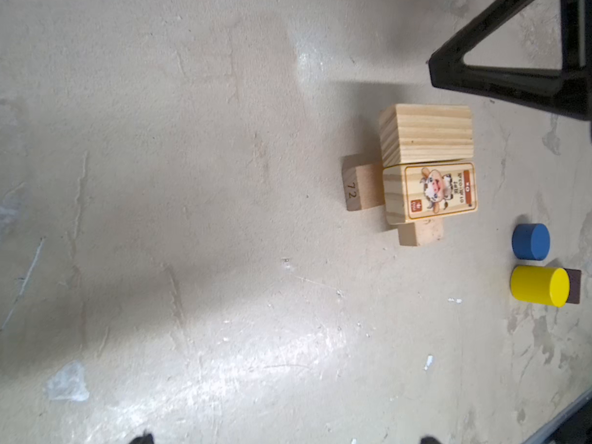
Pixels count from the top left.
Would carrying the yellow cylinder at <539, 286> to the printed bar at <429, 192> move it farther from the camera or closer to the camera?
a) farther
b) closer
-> b) closer
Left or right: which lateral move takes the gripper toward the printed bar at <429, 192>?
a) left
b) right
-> b) right
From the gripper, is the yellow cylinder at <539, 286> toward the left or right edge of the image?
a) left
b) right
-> b) right
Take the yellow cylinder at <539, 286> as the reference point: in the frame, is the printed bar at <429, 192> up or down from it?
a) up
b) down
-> a) up
